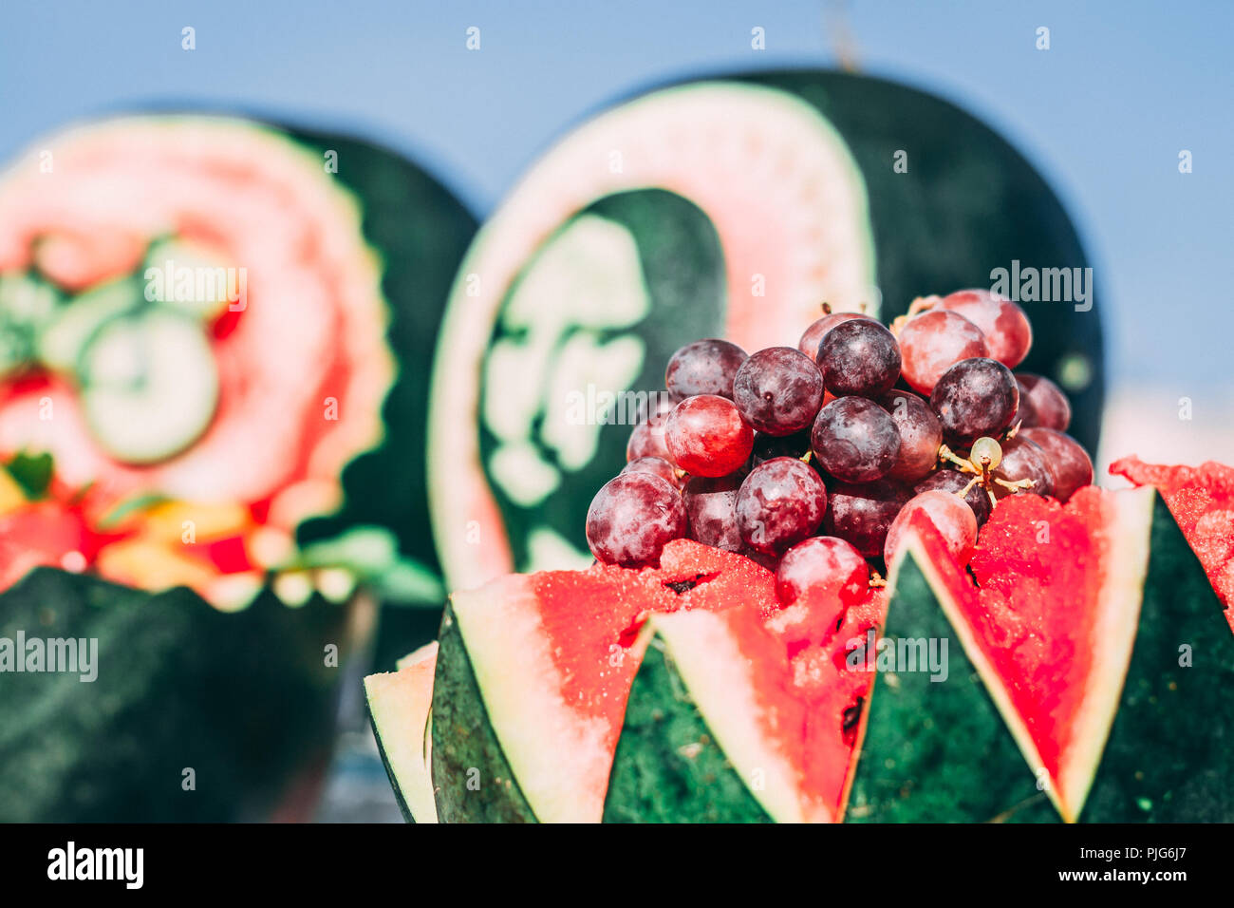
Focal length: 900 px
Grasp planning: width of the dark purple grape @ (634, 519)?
1.0 in
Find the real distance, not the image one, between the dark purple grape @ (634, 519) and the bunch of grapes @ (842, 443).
2.0 in
